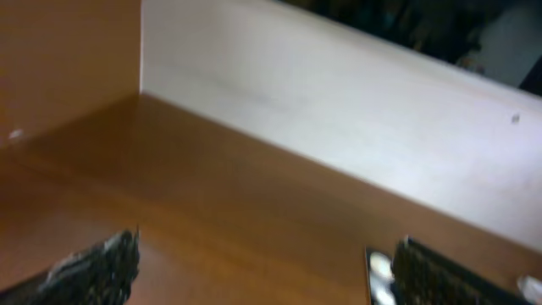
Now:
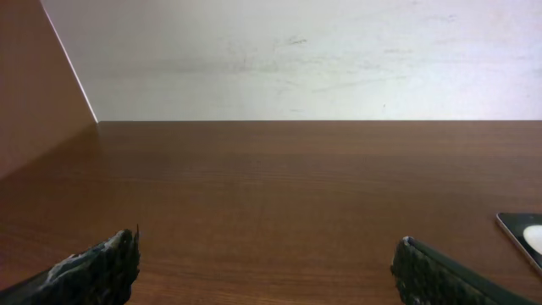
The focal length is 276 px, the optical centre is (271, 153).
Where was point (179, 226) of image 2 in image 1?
[199, 192]
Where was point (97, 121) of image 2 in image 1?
[141, 92]
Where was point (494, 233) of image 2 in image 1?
[359, 253]
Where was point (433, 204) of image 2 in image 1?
[338, 230]
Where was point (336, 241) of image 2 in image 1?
[282, 230]
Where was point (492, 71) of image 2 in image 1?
[410, 166]
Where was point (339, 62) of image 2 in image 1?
[324, 122]
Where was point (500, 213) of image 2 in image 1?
[367, 246]
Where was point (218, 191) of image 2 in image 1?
[223, 179]
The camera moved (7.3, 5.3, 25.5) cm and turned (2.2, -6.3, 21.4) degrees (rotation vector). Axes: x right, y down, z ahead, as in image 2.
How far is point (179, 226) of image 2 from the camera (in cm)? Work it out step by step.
Match in image 1: (199, 192)
Lens distortion: small
Without the rotation = (199, 192) rotated by (-2.2, 6.3, -21.4) degrees = (250, 220)
Shift in x = 250 - 179 = 71 px
Pixels from centre = 250 - 271 = -21 px
Depth = (focal length * move right - pixels from centre * move ahead) / shift = (276 * 7.3 - (-21) * 25.5) / 71 = (2014.8 - (-535.5)) / 71 = 2550.3 / 71 = 35.9 cm
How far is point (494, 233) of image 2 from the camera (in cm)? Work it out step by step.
Match in image 1: (359, 253)
Lens distortion: small
Without the rotation = (359, 253) rotated by (-2.2, 6.3, -21.4) degrees = (430, 223)
Shift in x = 430 - 494 = -64 px
Pixels from centre = 430 - 271 = 159 px
Depth = (focal length * move right - pixels from centre * move ahead) / shift = (276 * 7.3 - 159 * 25.5) / (-64) = (2014.8 - 4054.5) / (-64) = -2039.7 / (-64) = 31.9 cm
